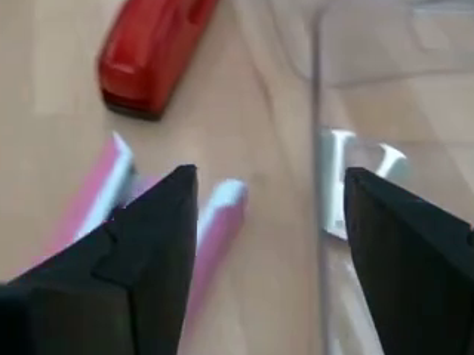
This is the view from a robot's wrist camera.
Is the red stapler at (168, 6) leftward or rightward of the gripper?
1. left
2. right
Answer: 1. left
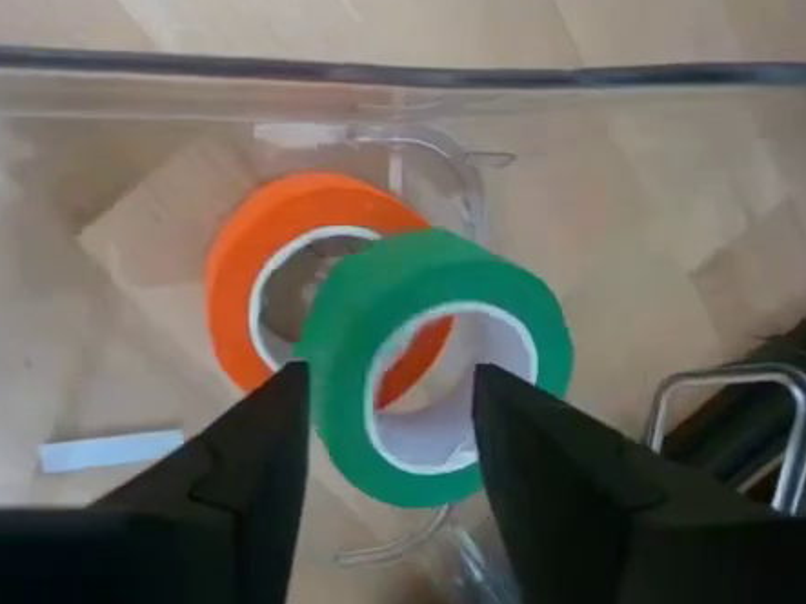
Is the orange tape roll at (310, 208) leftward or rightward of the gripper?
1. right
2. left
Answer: 2. left
